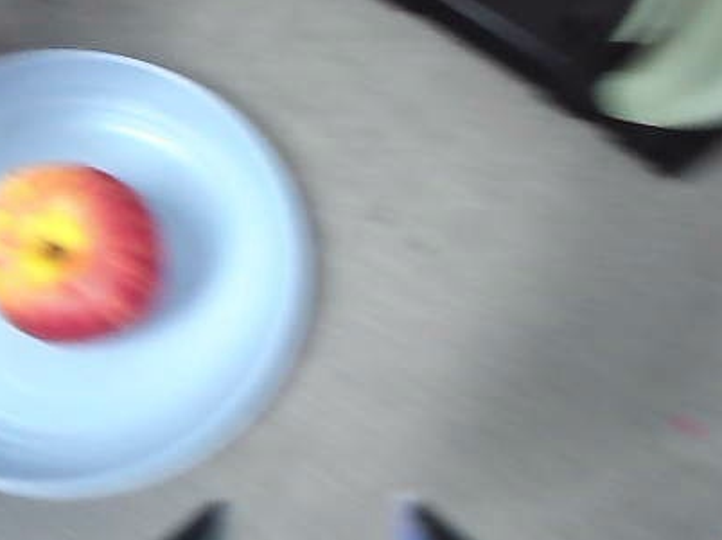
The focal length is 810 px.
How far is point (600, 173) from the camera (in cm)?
41.4
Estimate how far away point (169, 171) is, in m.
0.390
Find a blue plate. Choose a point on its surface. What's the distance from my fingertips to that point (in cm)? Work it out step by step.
Where the fingertips would meet: pixel (320, 521), depth ≈ 13.4 cm
Blue plate: pixel (202, 350), depth ≈ 37.4 cm
Forward = object depth - fingertip depth = 37.4 - 13.4 = 24.0 cm
Right of the fingertips ≈ -5.5 cm
Down from the fingertips ≈ -3.3 cm
Total distance = √(forward² + right² + down²) = √(24.0² + (-5.5)² + (-3.3)²) = 24.8 cm
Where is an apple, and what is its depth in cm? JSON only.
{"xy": [65, 252], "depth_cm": 31.2}
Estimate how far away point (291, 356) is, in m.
0.382
